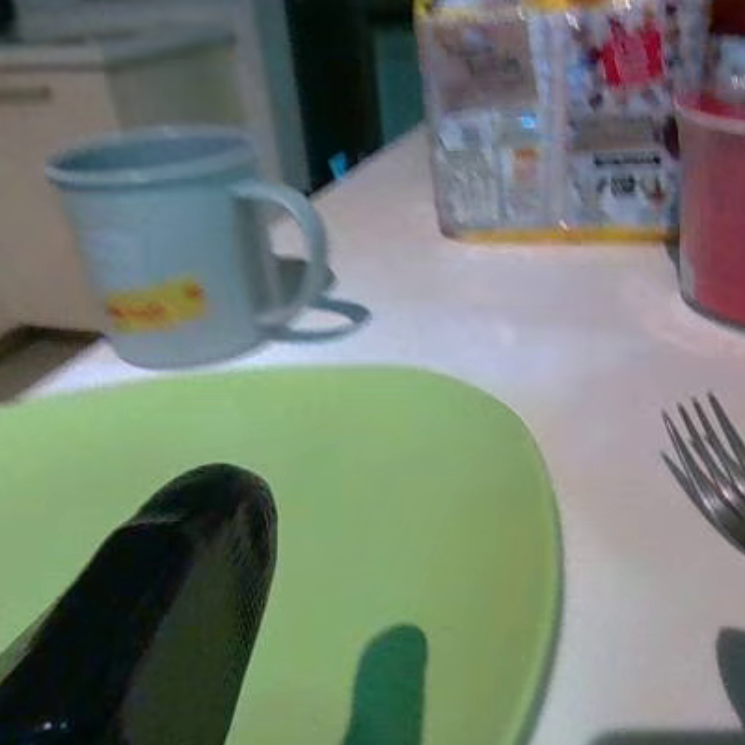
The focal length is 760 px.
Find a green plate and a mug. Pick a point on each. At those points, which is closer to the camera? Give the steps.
Green plate: pixel (369, 740), depth ≈ 15.1 cm
Mug: pixel (161, 200), depth ≈ 26.5 cm
Compare the depths: 15.1 < 26.5
Closer to the camera: green plate
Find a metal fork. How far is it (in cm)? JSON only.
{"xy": [719, 475], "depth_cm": 21.7}
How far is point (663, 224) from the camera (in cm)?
39.0
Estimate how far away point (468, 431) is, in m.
0.233
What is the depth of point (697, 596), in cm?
18.1
